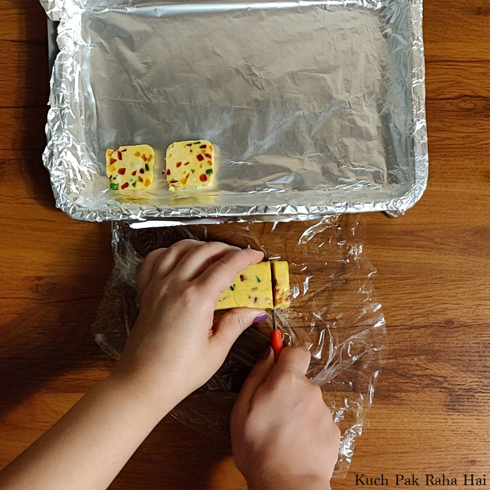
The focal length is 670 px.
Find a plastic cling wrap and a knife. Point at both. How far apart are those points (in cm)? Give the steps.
Plastic cling wrap: pixel (306, 322), depth ≈ 56.2 cm
Knife: pixel (275, 330), depth ≈ 54.0 cm
Offset in the image plane ≈ 2.7 cm
Depth offset = 56.2 − 54.0 = 2.2 cm
Total distance = √(offset in the image plane² + depth offset²) = √(2.7² + 2.2²) = 3.5 cm
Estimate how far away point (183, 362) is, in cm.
47.5
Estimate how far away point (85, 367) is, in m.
0.556
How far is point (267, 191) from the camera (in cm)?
55.8
